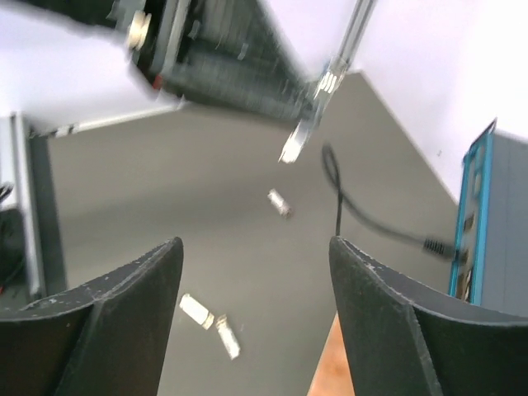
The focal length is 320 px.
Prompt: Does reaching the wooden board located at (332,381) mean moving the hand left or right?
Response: I'd say right.

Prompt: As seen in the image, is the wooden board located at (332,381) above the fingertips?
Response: No.

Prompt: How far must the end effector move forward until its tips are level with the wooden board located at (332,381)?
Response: 15 mm forward.

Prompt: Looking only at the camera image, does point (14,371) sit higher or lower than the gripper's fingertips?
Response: Point (14,371) is lower in the camera image.

